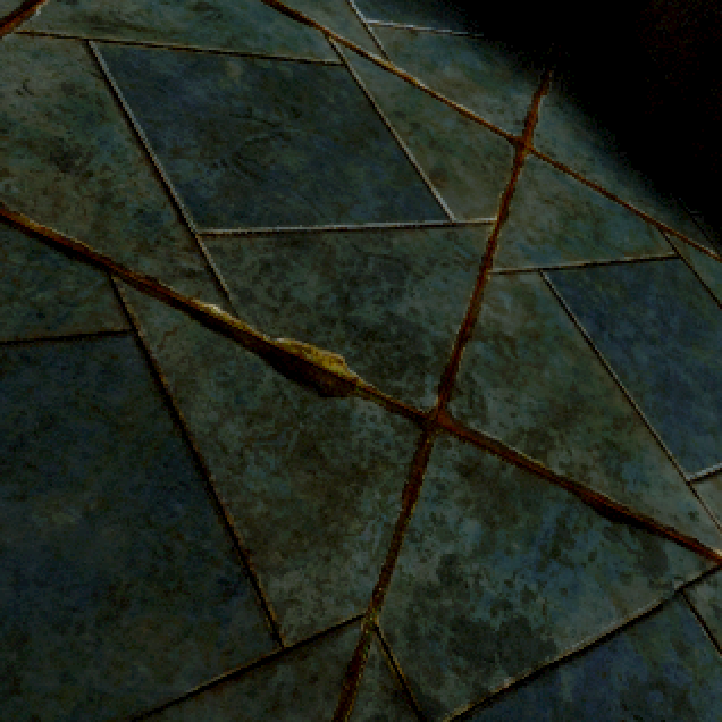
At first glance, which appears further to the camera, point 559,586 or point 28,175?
point 28,175

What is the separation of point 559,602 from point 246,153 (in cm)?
100

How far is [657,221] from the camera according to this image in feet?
6.15

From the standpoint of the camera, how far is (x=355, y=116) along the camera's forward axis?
66.2 inches

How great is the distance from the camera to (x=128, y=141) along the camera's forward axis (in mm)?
1390

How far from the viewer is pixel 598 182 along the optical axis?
188 cm

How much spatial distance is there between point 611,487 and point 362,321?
0.53 meters

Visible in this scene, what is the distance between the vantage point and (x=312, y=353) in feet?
3.99

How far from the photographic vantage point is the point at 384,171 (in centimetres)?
160

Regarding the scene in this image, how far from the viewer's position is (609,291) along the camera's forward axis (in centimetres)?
161

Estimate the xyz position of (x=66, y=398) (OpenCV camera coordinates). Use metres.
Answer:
(-0.38, 0.06, 1.03)

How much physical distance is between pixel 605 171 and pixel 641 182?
117 millimetres

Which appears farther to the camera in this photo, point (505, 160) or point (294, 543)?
point (505, 160)

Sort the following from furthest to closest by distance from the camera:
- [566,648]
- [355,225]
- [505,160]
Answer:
[505,160] > [355,225] > [566,648]

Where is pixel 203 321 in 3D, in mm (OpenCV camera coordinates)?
(-235, -48, 1187)

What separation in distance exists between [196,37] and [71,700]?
4.35 feet

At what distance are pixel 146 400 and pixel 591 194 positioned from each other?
49.3 inches

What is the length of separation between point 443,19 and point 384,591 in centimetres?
166

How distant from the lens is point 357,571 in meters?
0.98

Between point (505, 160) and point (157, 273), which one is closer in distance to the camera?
point (157, 273)

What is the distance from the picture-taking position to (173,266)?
4.07 feet

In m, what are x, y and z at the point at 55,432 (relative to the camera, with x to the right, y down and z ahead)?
(-0.39, 0.10, 0.99)

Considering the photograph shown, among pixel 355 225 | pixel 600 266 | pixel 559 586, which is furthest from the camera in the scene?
pixel 600 266
